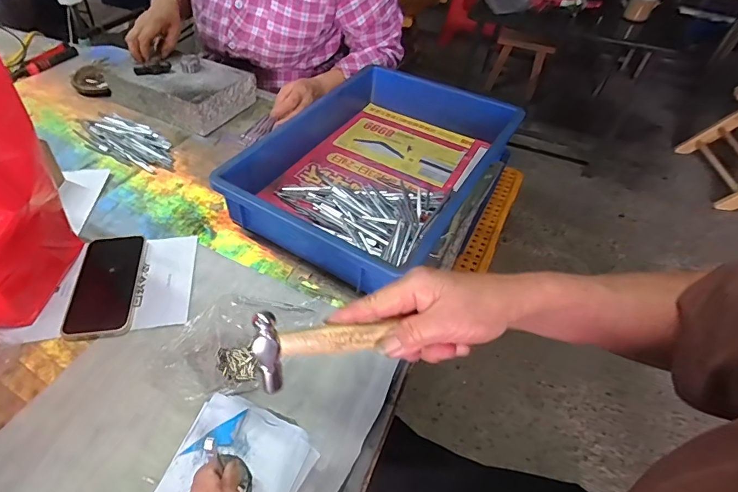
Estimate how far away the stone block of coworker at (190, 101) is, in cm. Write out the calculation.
Opposite edges: (106, 68), (244, 110)
True span across the view ≈ 27.7 cm
Span in the image = √((244 - 106)² + (110 - 68)²) = 144 px
Focal length ≈ 430 px
Distance from the camera = focal length × true span / span in the image = 430 × 27.7 / 144 = 82.7 cm
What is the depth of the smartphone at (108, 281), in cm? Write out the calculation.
Opposite edges: (120, 237), (92, 339)
True span across the view ≈ 12.8 cm
Span in the image = √((120 - 92)² + (339 - 237)²) = 106 px
Distance from the camera = focal length × true span / span in the image = 430 × 12.8 / 106 = 51.9 cm
